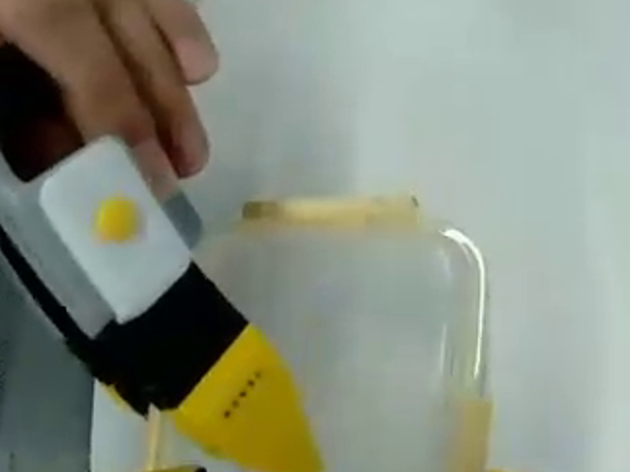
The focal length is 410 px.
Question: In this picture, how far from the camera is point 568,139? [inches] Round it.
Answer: approx. 7 in

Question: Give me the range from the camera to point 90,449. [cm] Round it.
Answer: approx. 23 cm

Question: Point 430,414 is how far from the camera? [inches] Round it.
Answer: approx. 7 in

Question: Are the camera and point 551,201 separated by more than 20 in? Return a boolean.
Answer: false

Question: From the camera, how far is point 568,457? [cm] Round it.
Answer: approx. 13 cm

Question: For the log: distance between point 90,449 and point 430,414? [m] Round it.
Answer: approx. 0.23 m

